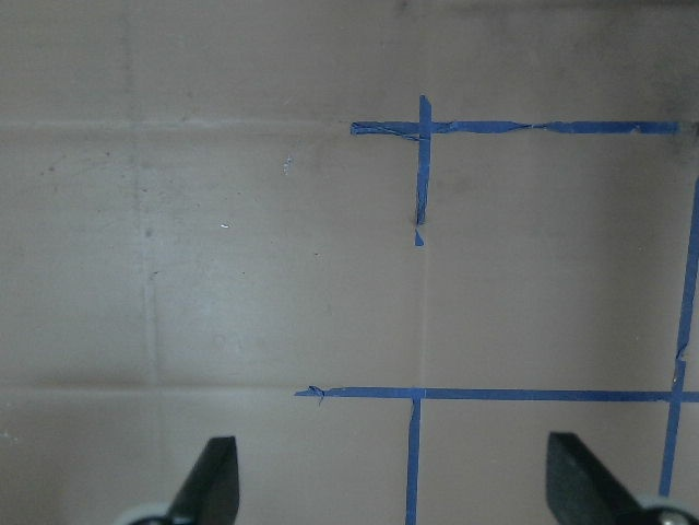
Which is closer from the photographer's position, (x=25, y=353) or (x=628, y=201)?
(x=628, y=201)

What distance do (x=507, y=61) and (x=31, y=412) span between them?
1.785 ft

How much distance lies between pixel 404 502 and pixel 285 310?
0.731 feet

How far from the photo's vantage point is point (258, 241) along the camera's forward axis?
0.46 metres

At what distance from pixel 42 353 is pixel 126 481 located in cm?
14.9

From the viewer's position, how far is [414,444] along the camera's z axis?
48.4cm

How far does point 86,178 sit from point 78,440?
0.830ft

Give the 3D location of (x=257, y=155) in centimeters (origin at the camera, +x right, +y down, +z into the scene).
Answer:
(-8.2, -9.3, 44.2)

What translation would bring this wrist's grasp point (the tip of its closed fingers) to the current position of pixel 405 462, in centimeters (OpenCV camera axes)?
(4.0, 13.4, 32.7)

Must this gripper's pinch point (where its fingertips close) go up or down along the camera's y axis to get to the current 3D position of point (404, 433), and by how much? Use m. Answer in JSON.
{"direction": "down", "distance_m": 0.105}

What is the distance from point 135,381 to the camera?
48.1 centimetres

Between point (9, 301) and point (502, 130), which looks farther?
point (9, 301)

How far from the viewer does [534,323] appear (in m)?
0.46

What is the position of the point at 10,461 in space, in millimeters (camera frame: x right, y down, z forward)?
(-339, 197, 500)

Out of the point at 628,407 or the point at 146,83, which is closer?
the point at 146,83

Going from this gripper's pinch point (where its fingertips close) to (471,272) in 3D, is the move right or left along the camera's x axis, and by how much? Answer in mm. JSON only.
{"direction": "right", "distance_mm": 95}

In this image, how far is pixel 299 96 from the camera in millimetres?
433

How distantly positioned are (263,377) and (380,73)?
0.29m

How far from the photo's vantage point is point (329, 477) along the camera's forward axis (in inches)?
19.40

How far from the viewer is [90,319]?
0.47 metres

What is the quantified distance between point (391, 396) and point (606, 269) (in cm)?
22.5

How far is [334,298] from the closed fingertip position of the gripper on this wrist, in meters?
0.30

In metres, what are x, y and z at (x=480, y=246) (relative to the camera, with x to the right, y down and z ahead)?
(0.113, -0.014, 0.450)

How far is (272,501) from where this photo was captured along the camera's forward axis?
49.9 cm

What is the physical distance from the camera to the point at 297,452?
0.49m
